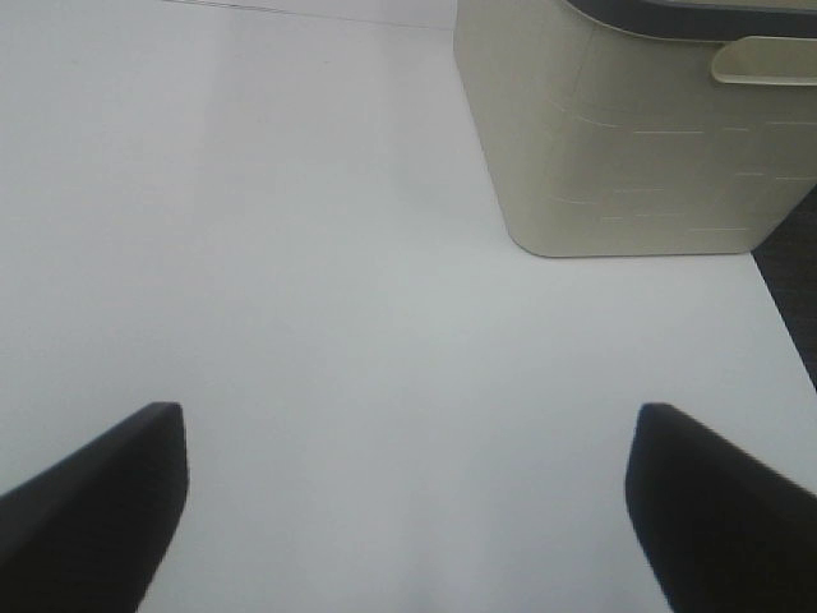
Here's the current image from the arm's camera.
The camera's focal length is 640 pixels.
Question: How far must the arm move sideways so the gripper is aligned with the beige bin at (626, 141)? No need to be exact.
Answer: 14 centimetres to the right.

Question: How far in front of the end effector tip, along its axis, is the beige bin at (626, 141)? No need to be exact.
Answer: 29 centimetres.

